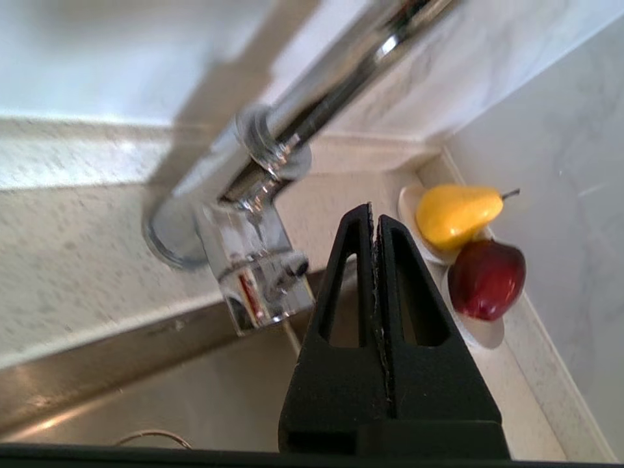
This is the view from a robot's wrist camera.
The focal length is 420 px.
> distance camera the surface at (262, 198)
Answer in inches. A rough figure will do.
10
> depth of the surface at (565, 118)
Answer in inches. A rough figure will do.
18
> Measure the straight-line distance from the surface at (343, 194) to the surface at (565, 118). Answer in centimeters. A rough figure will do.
26
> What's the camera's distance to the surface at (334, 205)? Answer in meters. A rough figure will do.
0.44
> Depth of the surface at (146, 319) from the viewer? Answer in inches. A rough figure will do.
10
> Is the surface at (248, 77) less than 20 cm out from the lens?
nope
